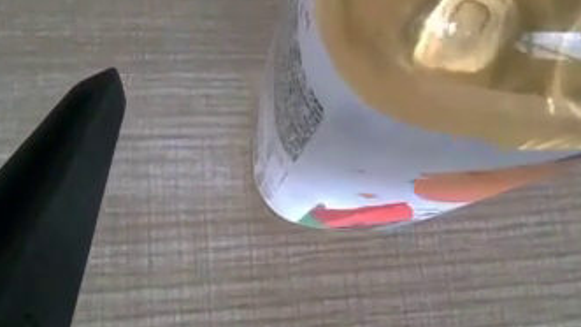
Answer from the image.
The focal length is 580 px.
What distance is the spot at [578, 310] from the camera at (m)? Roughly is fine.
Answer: 0.21 m.
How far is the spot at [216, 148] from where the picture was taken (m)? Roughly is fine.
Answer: 0.20 m.
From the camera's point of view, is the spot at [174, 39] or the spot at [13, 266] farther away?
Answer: The spot at [174, 39].
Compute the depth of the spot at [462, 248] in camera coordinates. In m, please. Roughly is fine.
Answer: 0.21 m.
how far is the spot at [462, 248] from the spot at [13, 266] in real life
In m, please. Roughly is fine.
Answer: 0.16 m.
